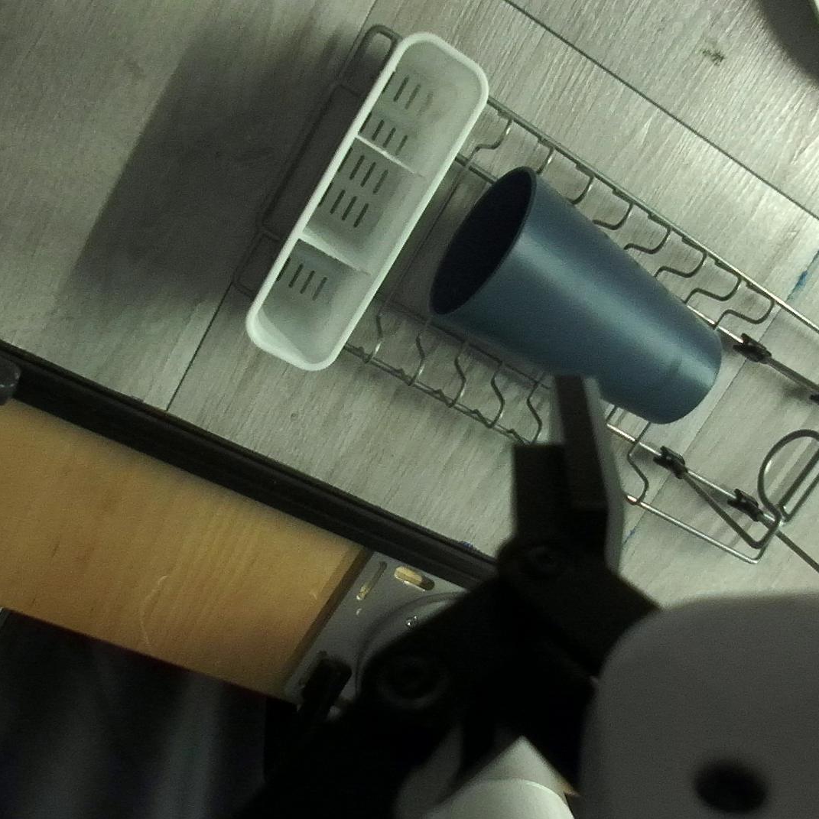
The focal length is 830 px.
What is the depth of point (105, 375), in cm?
46.3
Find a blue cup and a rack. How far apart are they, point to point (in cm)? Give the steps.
Blue cup: at (543, 290), depth ≈ 37.2 cm
Rack: at (492, 391), depth ≈ 51.1 cm
Difference across the image ≈ 4.8 cm
Depth difference = 51.1 − 37.2 = 13.9 cm
Distance = √(difference across the image² + depth difference²) = √(4.8² + 13.9²) = 14.7 cm
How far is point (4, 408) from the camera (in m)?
0.46
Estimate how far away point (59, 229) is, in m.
0.43
